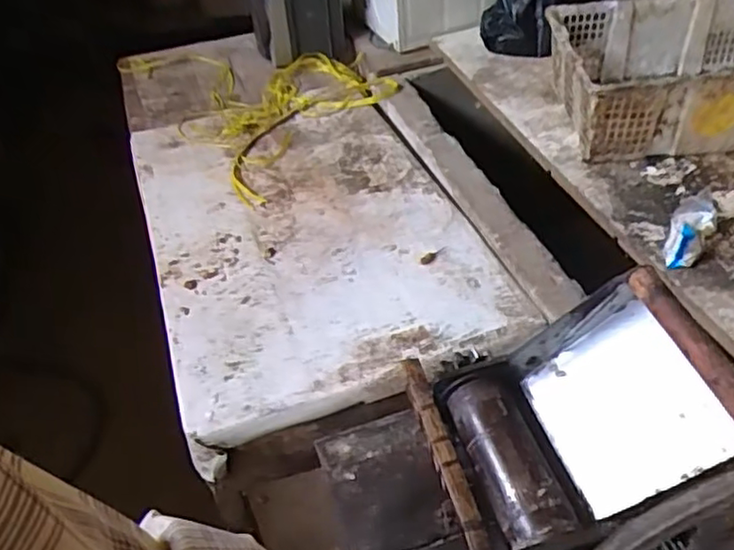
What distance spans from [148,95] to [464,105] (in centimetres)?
79.5

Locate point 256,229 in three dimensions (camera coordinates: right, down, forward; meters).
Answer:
(-0.204, -0.084, 1.183)

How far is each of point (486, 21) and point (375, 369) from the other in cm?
98.6

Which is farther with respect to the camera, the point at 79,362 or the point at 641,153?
the point at 79,362

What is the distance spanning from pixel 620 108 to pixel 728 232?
0.270m

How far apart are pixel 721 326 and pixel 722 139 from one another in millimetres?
435

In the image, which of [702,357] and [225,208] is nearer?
[702,357]

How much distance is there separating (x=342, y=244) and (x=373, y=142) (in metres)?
0.345

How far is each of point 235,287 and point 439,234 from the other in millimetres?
363

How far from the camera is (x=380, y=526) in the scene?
728 millimetres

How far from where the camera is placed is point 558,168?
1.180 metres

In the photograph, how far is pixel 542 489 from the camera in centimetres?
48.7

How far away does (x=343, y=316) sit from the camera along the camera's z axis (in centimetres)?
99.6

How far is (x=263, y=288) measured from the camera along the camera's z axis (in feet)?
3.464

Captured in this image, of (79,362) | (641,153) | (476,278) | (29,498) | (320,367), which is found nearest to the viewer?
(29,498)

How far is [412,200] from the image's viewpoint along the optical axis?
3.965 feet

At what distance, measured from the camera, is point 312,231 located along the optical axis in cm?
115.6

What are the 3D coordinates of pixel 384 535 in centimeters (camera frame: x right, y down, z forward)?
(2.0, 29.4, 72.4)

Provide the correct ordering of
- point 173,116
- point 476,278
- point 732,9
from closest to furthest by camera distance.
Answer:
point 476,278
point 732,9
point 173,116

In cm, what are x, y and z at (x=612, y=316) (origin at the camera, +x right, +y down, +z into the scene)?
(21.4, 3.6, 55.8)

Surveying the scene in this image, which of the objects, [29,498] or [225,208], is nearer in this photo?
[29,498]

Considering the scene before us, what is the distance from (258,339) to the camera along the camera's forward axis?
3.204ft

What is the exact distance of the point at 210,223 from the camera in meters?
1.214
